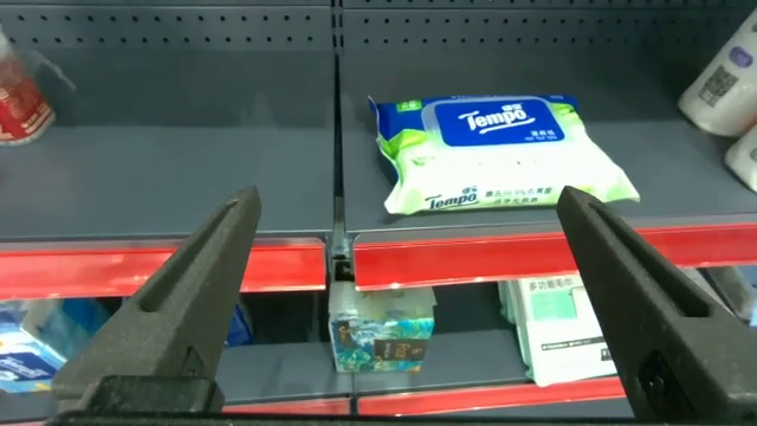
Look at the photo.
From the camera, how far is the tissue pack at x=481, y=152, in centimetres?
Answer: 28.8 centimetres
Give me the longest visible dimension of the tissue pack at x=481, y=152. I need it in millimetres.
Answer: 165 millimetres
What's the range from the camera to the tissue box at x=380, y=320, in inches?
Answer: 18.8 inches
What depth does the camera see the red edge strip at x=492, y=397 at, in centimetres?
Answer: 61.9 centimetres
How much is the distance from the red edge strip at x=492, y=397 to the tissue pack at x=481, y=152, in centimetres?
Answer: 49.0 centimetres
